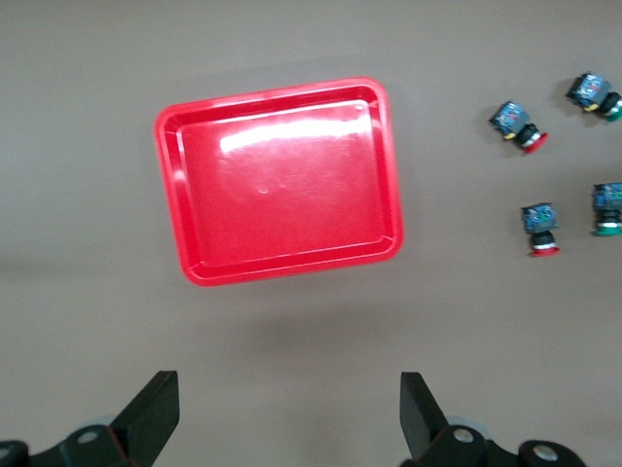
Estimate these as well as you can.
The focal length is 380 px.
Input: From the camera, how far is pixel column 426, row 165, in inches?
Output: 22.6in
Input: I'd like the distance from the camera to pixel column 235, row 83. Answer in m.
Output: 0.551m
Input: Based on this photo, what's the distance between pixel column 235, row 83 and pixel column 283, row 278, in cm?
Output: 30.3cm
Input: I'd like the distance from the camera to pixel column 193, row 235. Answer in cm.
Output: 58.0cm
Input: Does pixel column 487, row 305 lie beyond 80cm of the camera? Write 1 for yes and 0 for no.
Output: 0
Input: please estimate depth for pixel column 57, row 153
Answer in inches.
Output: 22.3in
